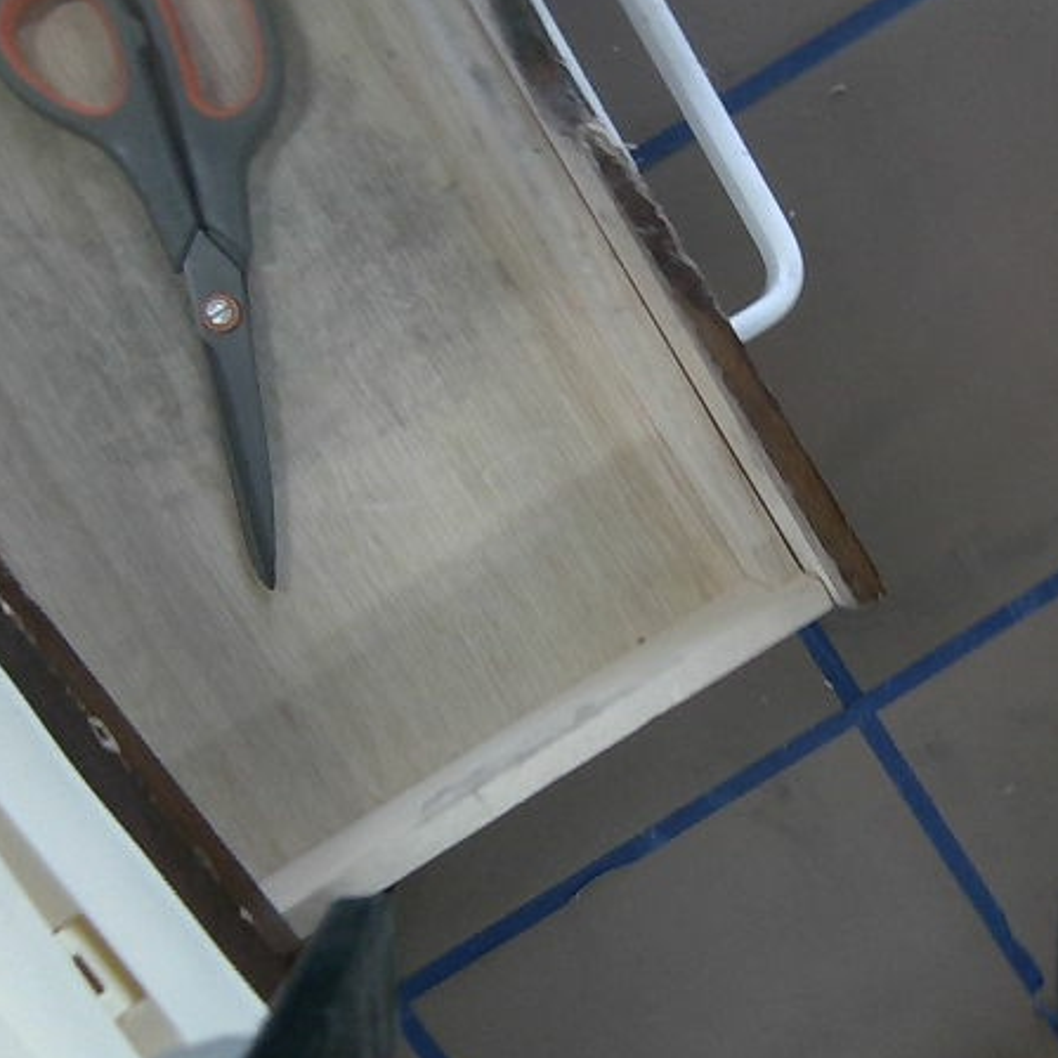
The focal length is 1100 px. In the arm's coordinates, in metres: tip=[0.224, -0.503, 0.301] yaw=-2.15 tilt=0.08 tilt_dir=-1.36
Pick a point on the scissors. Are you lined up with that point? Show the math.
Scissors: at (185, 140)
Going straight down, the gripper lands at: (659, 715)
Offset right in the image: about -0.129 m
Offset up in the image: about 0.161 m
Image right, in the arm's axes = (cos(yaw), sin(yaw)) = (cos(-2.15), sin(-2.15)) = (-0.547, -0.837)
Image up, in the arm's axes = (-sin(yaw), cos(yaw)) = (0.837, -0.547)
Move = offset right * image right + offset up * image up = -0.129 * (-0.547, -0.837) + 0.161 * (0.837, -0.547) = (0.205, 0.020) m
New position = tip + move = (0.224, -0.503) + (0.205, 0.020) = (0.429, -0.483) m
Distance to move = sqrt(0.205^2 + 0.020^2) = 0.206 m
Lined up (within 0.02 m)? 0.206 >= 0.02, so no
